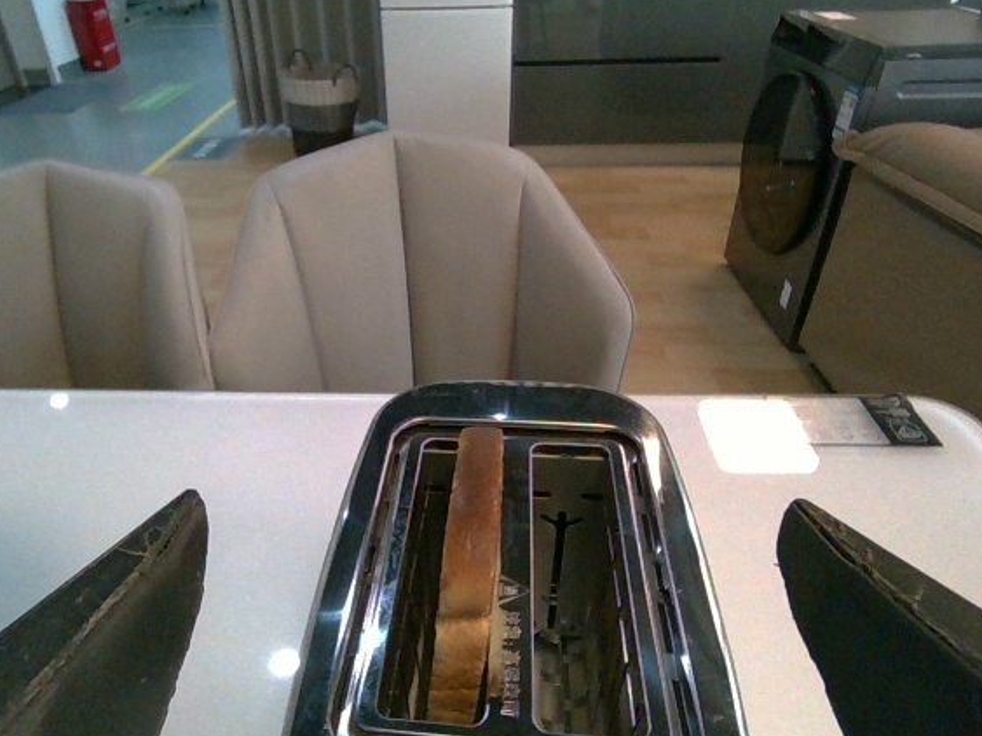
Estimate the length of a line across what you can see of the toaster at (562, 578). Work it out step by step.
Actual span ≈ 15.3 cm
Endpoints: (321, 578), (709, 578)
Span in the image = 709 − 321 = 388 px
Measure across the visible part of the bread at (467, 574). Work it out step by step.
Actual span ≈ 1.9 cm
Endpoints: (442, 572), (497, 577)
Span in the image = √((497 − 442)² + (577 − 572)²) = 55 px
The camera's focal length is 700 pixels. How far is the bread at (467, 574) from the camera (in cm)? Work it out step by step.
Depth = focal length × actual span ÷ span in the image = 700 × 1.9 ÷ 55 = 24.2 cm
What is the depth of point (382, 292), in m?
0.870
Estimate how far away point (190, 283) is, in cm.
77.6
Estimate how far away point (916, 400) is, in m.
0.685
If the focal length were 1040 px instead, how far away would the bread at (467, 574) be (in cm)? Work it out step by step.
Depth = focal length × actual span ÷ span in the image = 1040 × 1.9 ÷ 55 = 35.9 cm
